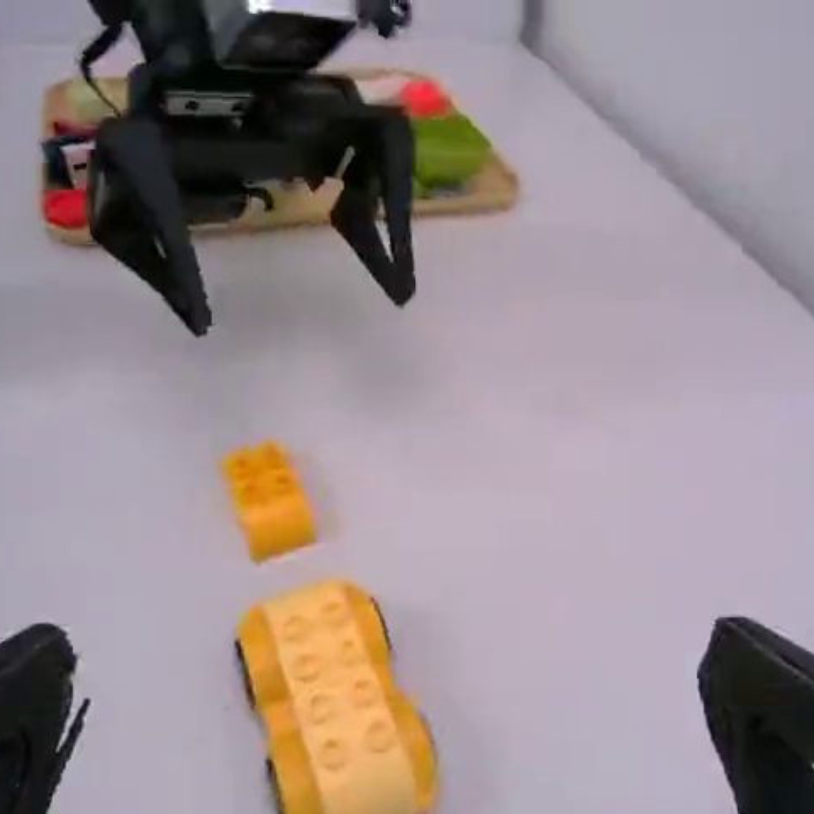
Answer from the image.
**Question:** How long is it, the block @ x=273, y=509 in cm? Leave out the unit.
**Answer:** 5.6

